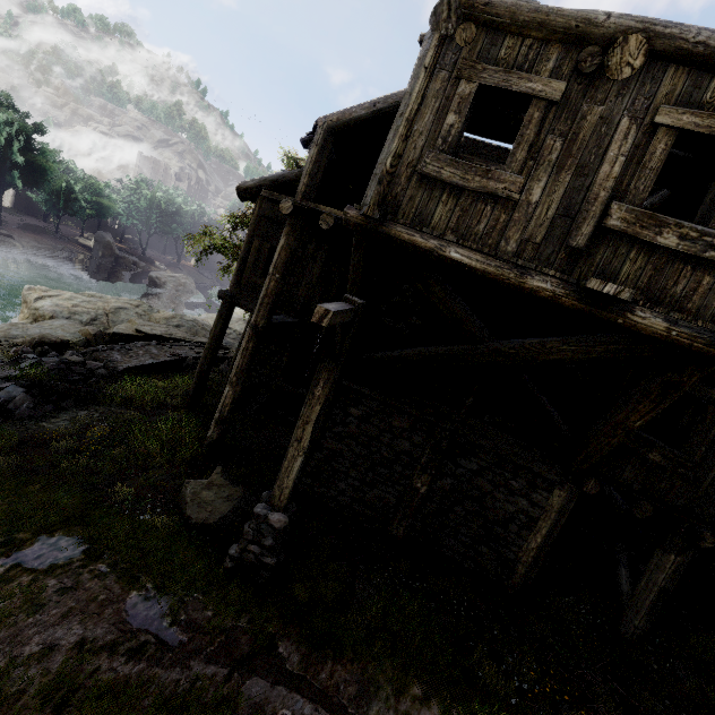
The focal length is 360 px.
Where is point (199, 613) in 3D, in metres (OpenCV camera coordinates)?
(-2.12, 3.44, 4.85)

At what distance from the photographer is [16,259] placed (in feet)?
110

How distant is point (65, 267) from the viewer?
38.4m

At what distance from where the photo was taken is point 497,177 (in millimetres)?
4618

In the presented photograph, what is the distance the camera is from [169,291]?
4415 cm

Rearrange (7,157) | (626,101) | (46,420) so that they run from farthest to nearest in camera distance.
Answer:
(7,157), (46,420), (626,101)

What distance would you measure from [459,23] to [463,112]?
3.54 feet

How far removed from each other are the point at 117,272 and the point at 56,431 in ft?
153

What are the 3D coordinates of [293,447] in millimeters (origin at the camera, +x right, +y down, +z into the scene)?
(-990, 1384, 5562)

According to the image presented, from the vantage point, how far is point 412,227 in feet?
16.2

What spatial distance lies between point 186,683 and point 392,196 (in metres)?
6.44

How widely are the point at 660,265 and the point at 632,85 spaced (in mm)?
2114

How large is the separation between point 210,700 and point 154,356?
1545 centimetres

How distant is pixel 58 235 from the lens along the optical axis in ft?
146

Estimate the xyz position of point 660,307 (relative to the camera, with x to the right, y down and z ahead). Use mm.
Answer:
(3511, -585, 4223)

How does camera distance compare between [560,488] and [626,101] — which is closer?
[626,101]

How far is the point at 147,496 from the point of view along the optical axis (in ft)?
23.3

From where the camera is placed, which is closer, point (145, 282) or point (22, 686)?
point (22, 686)

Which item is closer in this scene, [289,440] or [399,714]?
[399,714]

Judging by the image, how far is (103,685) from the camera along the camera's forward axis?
3822mm

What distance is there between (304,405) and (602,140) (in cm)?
510

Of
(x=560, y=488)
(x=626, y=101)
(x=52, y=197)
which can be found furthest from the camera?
(x=52, y=197)

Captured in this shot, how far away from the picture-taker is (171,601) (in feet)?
16.1
